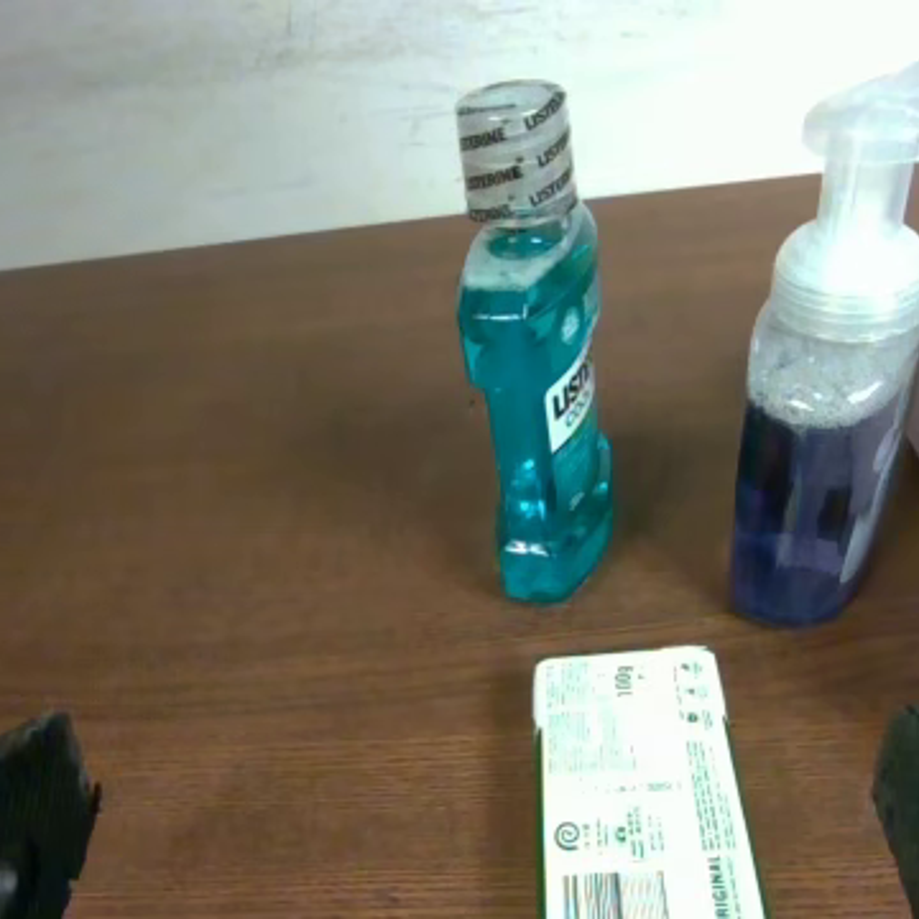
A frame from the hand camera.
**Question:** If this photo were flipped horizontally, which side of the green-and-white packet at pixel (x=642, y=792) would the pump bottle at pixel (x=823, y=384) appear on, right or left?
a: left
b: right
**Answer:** a

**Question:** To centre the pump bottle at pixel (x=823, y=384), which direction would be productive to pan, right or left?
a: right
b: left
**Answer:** a

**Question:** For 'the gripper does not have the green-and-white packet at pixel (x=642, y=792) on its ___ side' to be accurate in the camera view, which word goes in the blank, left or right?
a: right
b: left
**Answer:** b

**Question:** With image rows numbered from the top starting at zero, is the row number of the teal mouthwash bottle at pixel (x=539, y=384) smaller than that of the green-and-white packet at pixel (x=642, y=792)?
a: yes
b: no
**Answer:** a

